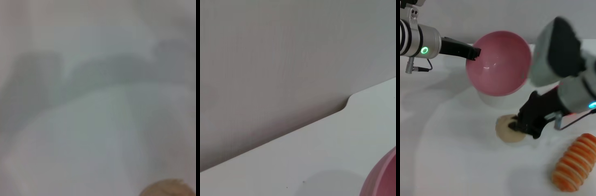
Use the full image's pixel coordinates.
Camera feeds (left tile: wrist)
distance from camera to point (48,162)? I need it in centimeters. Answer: 33.1 centimeters.
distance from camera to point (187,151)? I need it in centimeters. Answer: 33.1 centimeters.
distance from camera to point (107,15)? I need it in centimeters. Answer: 46.0 centimeters.
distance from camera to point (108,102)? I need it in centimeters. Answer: 36.8 centimeters.
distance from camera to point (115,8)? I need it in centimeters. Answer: 46.7 centimeters.
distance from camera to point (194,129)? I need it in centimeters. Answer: 34.4 centimeters.
